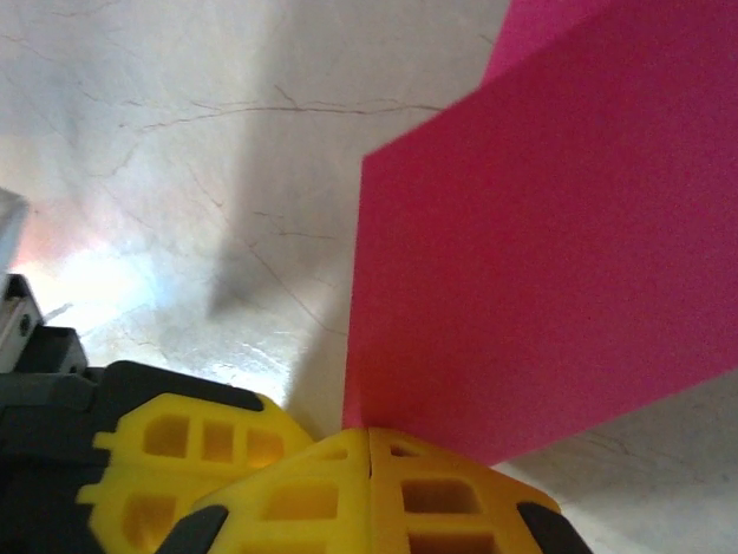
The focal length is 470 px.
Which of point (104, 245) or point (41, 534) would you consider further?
point (104, 245)

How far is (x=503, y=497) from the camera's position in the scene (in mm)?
64

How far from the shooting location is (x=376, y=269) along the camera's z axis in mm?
71

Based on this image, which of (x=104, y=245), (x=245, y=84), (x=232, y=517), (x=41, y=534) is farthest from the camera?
(x=104, y=245)

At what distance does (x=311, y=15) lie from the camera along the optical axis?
0.089 metres

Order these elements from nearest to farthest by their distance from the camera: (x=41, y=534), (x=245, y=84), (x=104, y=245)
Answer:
1. (x=41, y=534)
2. (x=245, y=84)
3. (x=104, y=245)

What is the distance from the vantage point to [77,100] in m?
0.155

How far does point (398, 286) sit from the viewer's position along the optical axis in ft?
0.230

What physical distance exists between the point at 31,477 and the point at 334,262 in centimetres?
7.4

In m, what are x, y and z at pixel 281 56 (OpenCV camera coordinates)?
(-0.018, -0.046, 0.097)

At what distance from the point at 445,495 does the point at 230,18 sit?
10.5 centimetres

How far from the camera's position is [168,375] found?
0.113 m

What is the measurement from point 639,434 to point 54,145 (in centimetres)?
20.7

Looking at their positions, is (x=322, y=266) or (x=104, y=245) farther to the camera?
(x=104, y=245)

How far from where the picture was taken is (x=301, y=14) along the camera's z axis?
9.1cm

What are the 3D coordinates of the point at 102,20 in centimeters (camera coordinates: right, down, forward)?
(-7.7, -7.4, 13.2)

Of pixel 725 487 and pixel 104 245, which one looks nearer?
pixel 725 487

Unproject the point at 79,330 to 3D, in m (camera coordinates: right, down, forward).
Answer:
(-0.139, 0.026, 0.219)

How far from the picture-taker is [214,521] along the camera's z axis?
0.060 metres

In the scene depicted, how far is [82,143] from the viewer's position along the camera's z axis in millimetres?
161

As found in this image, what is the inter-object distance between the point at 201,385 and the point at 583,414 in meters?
0.088

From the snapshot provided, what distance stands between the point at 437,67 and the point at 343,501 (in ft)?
0.228
